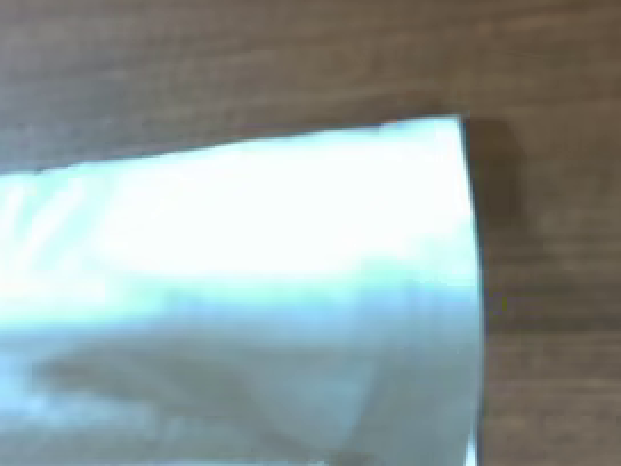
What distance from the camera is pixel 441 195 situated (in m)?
0.24

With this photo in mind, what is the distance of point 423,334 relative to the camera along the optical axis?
0.24 metres

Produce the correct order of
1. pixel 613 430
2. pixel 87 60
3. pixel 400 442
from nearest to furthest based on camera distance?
pixel 613 430, pixel 400 442, pixel 87 60

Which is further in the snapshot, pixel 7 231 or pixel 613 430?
pixel 7 231

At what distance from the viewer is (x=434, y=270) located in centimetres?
24.0

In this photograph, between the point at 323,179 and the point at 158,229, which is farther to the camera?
the point at 158,229

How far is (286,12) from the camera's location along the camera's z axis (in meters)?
0.25

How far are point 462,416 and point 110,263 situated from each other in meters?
0.14

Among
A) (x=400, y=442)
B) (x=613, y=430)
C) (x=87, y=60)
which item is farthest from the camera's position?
(x=87, y=60)

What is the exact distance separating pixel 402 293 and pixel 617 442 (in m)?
0.08

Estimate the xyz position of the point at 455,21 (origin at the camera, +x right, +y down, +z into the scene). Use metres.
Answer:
(0.047, -0.068, 0.235)

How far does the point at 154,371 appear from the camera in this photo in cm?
27.5

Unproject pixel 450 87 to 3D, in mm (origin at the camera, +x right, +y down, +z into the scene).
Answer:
(46, -47, 236)

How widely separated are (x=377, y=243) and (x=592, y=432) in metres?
0.09

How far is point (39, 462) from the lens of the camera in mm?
286

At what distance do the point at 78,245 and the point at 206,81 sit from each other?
3.08 inches

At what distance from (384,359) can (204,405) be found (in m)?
0.07

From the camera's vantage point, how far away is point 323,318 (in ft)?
0.83

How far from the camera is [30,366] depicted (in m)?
0.29

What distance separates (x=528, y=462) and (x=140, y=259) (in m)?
0.15

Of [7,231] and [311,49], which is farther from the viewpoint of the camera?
[7,231]

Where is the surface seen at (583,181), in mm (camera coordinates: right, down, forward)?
(86, -16, 225)

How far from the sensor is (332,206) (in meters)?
0.25
